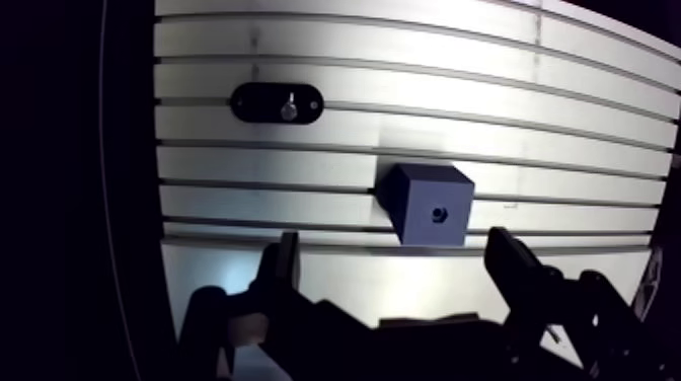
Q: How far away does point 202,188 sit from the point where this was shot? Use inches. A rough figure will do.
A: 18in
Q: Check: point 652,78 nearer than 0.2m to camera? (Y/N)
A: N
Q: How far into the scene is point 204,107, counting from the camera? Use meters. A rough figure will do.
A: 0.43m
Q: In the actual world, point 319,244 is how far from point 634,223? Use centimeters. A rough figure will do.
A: 52cm
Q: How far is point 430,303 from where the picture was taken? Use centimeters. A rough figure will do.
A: 51cm
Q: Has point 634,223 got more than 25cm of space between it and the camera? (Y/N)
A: Y
